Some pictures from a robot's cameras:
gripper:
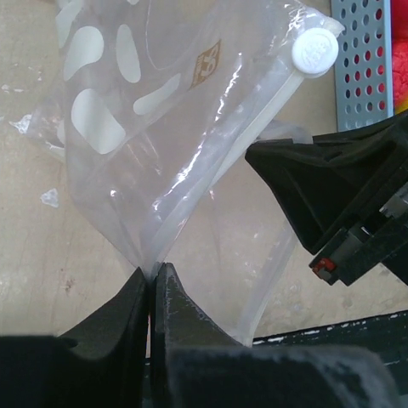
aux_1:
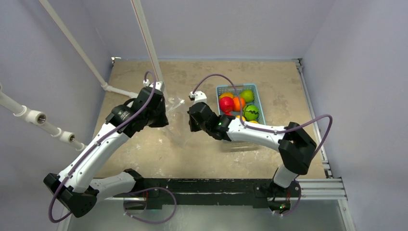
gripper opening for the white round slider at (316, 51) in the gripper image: 16 mm
